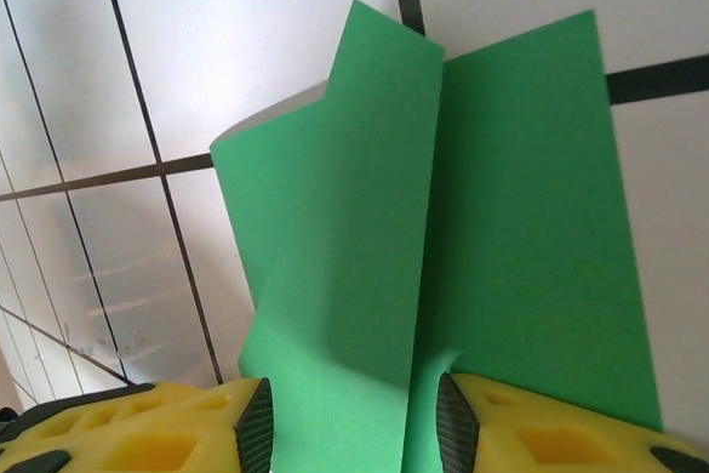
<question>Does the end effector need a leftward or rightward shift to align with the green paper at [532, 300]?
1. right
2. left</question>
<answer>1. right</answer>
